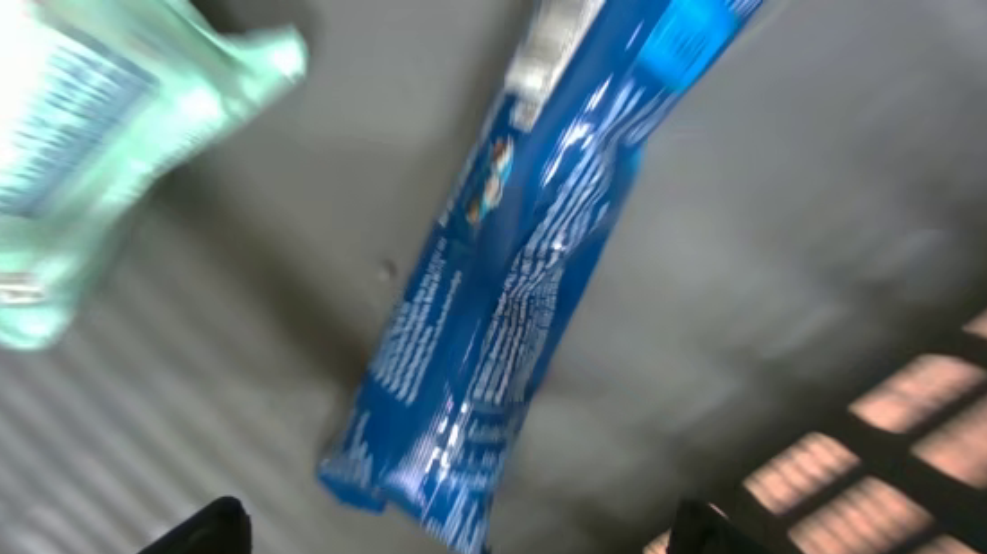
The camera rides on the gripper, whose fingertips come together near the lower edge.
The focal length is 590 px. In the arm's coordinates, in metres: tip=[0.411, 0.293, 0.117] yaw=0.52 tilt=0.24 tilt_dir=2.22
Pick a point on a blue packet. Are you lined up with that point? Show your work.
Blue packet: pixel (616, 54)
Where the gripper would land: (454, 396)
Offset right in the picture ≈ 0.039 m
Offset up in the picture ≈ 0.088 m
Picture right, in the arm's axes = (cos(yaw), sin(yaw)) = (cos(0.52), sin(0.52)) = (0.868, 0.497)
Picture up, in the arm's axes = (-sin(yaw), cos(yaw)) = (-0.497, 0.868)
Move = offset right * picture right + offset up * picture up = 0.039 * (0.868, 0.497) + 0.088 * (-0.497, 0.868) = (-0.010, 0.096) m
Goal = tip + move = (0.411, 0.293) + (-0.010, 0.096) = (0.401, 0.389) m
Length of the move = sqrt((-0.010)^2 + 0.096^2) = 0.097 m
Lined up (within 0.02 m)? 0.097 >= 0.02, so no
